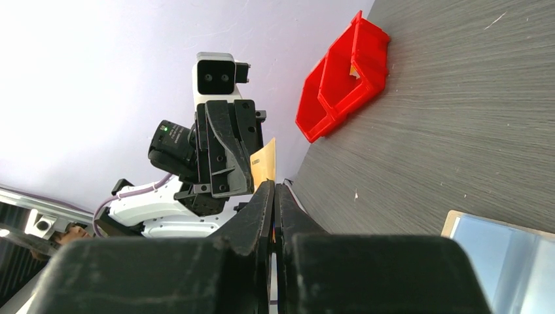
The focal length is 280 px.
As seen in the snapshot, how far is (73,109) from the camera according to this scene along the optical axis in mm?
699

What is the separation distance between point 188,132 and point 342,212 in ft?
0.947

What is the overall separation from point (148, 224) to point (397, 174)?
441mm

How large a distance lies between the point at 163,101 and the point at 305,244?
777 mm

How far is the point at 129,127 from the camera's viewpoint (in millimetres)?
733

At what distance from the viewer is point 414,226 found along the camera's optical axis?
331mm

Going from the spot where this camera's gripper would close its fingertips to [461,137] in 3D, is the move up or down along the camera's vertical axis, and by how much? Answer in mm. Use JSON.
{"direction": "up", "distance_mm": 40}

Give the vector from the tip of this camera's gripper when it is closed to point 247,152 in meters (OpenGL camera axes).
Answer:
(-0.025, 0.022, -0.102)

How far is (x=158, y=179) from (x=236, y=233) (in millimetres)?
763

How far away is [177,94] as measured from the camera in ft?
2.403

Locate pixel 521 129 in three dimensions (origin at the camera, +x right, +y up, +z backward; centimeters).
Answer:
(22.1, 2.6, -25.6)

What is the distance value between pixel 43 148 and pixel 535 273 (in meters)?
0.937

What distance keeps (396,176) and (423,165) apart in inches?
1.78

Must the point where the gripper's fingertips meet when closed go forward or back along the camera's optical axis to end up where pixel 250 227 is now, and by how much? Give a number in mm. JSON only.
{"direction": "back", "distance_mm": 64}

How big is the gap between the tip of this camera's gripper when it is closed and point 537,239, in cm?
20.8

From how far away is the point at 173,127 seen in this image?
14.29 inches

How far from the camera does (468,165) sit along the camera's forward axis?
0.294m

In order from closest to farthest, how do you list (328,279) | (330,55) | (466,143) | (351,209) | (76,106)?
1. (328,279)
2. (466,143)
3. (351,209)
4. (330,55)
5. (76,106)

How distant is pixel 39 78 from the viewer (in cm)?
66.8

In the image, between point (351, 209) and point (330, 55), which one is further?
point (330, 55)

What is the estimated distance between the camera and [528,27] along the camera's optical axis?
0.287 m

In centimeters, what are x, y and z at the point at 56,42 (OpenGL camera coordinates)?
(-52.2, 27.2, -65.7)

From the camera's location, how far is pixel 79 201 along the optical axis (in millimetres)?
757

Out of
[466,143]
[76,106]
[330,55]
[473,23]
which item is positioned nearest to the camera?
[466,143]

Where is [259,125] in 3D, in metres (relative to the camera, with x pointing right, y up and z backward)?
(-0.022, 0.037, -0.316)

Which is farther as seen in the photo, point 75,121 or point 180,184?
point 75,121

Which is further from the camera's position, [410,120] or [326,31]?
[326,31]
